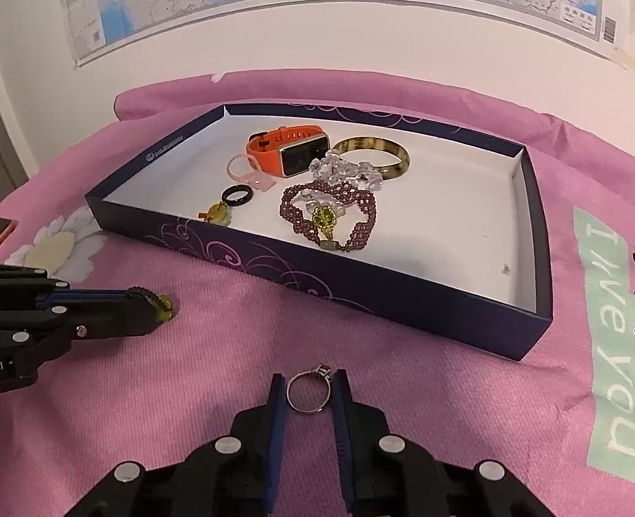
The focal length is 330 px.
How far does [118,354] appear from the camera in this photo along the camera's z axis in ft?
0.450

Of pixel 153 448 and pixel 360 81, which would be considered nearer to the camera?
pixel 153 448

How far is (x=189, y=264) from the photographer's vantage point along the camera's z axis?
0.179m

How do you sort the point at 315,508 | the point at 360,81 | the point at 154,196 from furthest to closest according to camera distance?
the point at 360,81
the point at 154,196
the point at 315,508

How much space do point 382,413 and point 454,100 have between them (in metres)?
0.323

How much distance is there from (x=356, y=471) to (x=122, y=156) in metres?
0.387

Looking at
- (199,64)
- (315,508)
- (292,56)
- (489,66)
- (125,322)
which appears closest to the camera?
(315,508)

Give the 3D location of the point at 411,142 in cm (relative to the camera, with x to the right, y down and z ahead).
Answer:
(7.9, -10.0, 25.9)

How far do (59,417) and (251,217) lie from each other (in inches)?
6.41

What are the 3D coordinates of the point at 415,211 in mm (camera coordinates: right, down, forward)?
(62, -31, 200)

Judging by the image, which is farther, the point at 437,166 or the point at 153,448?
the point at 437,166

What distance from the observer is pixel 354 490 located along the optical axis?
6.1 centimetres

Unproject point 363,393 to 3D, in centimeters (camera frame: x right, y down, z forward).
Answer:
(1.8, 5.2, 11.9)

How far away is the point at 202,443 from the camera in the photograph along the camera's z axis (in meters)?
0.106

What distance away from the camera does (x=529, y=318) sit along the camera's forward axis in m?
0.104

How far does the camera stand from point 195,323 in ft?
0.489

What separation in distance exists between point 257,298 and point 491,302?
0.106 meters

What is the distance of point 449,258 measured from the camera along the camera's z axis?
170 mm

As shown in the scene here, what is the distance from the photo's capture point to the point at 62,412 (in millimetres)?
112

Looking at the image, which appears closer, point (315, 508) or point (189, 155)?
point (315, 508)

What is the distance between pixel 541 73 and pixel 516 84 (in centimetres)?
3.3

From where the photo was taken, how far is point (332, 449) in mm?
104

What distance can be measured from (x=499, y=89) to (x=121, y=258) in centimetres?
38.1
